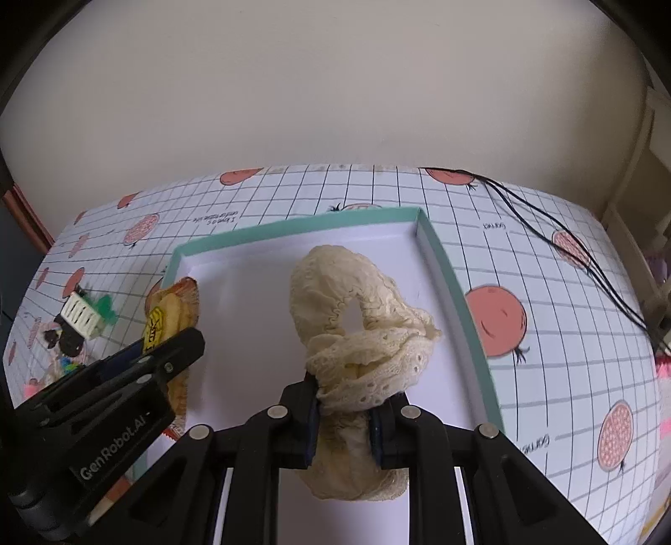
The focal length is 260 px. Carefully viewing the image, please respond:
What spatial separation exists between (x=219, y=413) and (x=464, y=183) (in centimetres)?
34.3

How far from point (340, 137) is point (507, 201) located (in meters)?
0.242

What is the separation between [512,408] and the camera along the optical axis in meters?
0.135

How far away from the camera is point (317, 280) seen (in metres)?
0.111

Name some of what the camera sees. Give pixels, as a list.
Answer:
- cream lace scrunchie [357,330]

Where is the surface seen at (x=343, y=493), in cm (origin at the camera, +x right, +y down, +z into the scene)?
(0.2, 7.6, 7.8)

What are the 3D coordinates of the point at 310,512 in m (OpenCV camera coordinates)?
(-0.017, 0.128, 0.112)

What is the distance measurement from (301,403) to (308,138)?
0.369m

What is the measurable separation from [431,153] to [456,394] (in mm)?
329

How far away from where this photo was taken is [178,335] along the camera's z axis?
0.390ft

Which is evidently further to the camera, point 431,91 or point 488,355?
point 431,91

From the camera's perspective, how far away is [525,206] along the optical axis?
0.243 m

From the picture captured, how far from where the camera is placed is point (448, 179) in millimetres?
274

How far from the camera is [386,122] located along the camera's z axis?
0.295 meters

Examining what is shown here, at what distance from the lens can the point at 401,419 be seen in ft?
0.243

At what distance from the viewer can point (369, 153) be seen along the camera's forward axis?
0.339 m

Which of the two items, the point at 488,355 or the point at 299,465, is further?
the point at 488,355

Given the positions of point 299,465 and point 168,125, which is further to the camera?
point 168,125
